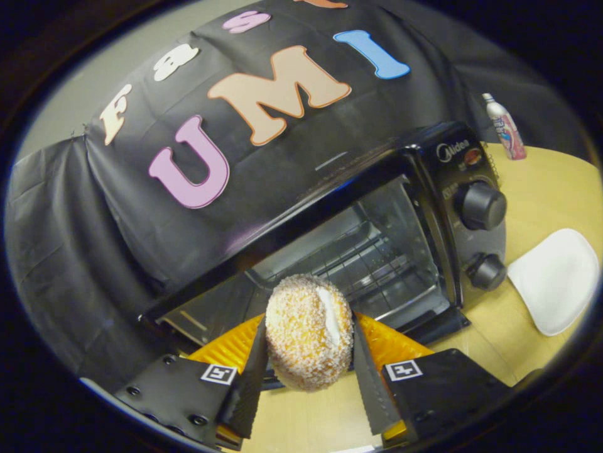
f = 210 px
spatial distance the point at (315, 219) to the point at (333, 327) (centimeters):
7.1
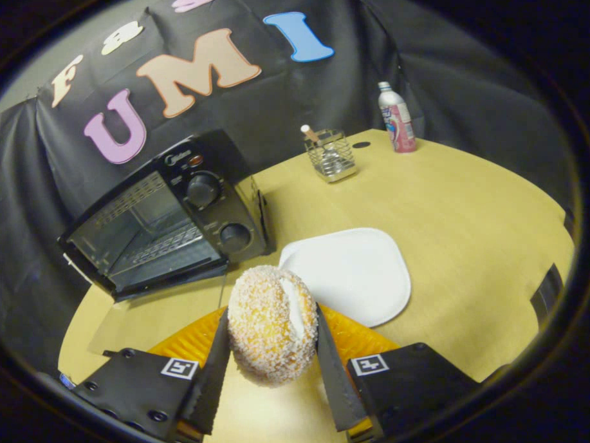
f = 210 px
spatial distance the point at (148, 145) to the point at (318, 290) (centimeters):
75.4
